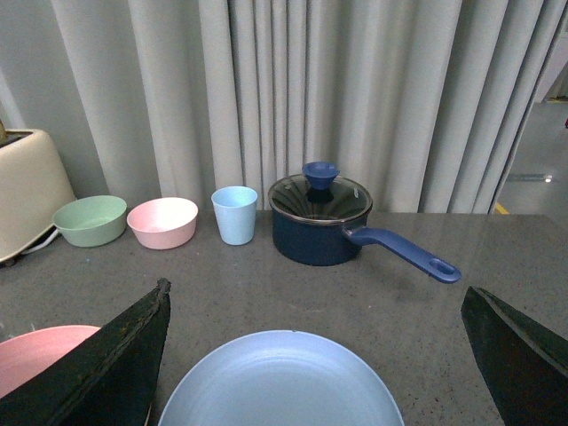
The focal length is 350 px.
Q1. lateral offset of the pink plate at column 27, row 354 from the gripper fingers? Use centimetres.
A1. left 28.5 centimetres

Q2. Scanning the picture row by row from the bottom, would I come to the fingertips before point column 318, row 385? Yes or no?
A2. no

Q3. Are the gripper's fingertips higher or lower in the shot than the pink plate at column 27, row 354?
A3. higher

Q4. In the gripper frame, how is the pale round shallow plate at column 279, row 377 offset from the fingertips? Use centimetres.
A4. left 1.4 centimetres; down 26.9 centimetres; forward 16.6 centimetres

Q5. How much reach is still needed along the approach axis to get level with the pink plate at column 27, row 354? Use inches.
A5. ~6.9 inches

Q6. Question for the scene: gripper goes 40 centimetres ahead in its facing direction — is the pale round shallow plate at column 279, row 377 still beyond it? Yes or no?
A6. no

